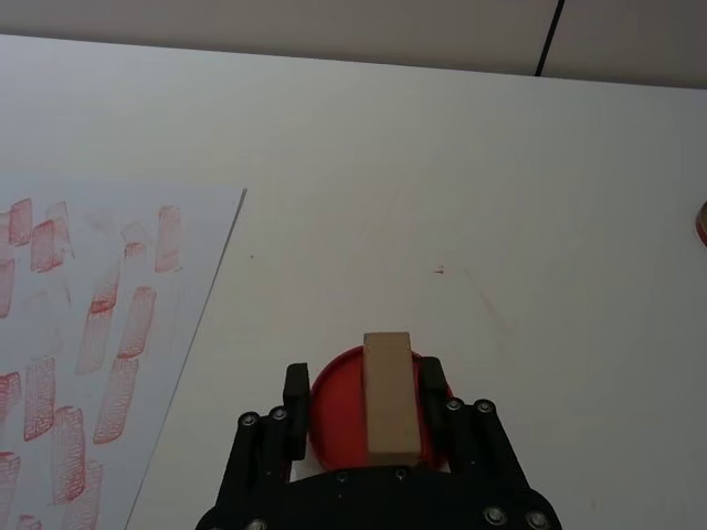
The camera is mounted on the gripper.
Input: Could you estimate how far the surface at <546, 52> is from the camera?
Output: Depth: 32.3 centimetres.
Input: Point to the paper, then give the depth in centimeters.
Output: <99, 332>, 22.1 centimetres
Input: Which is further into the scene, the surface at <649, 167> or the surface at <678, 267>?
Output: The surface at <649, 167>, I'd say.
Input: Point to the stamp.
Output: <389, 399>
